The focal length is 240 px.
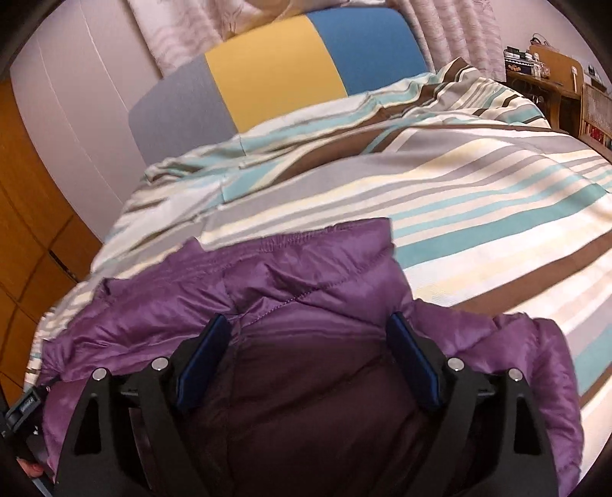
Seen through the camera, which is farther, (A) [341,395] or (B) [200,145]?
(B) [200,145]

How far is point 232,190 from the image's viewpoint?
346mm

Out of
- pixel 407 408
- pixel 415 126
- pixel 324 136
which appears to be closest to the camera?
pixel 407 408

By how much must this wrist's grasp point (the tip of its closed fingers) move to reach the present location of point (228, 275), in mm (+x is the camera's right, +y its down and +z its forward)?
(-48, -25, 8)

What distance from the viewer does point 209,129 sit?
26.48 inches

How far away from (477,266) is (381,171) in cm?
13.3

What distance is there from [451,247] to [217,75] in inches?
33.29

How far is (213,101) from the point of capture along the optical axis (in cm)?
62.5

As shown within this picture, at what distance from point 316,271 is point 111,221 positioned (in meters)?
1.726

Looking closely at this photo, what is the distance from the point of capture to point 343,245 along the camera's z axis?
13.1 centimetres

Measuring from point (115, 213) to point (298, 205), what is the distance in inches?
61.94

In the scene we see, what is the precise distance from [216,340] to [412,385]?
86mm

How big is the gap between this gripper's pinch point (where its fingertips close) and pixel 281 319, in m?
0.015

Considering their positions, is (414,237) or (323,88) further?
(323,88)

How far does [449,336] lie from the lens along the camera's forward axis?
99mm

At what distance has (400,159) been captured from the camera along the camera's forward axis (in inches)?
8.23

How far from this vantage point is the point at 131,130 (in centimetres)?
63.0

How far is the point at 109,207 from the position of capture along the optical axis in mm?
1121

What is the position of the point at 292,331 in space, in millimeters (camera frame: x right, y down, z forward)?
(-8, 41, 124)

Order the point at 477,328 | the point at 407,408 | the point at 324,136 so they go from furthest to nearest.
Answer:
the point at 324,136 → the point at 477,328 → the point at 407,408

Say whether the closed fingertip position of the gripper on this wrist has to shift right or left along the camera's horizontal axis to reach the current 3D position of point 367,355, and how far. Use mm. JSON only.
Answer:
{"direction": "right", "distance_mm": 29}

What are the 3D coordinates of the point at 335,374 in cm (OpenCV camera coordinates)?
(1.4, 5.5, 10.1)

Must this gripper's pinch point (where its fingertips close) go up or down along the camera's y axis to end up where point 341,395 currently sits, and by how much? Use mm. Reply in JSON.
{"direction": "down", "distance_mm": 25}

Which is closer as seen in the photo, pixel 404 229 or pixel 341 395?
pixel 341 395

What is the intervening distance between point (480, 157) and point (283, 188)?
213 millimetres

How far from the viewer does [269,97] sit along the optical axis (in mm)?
639

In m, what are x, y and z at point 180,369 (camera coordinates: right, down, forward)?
(-0.045, 0.040, 0.069)
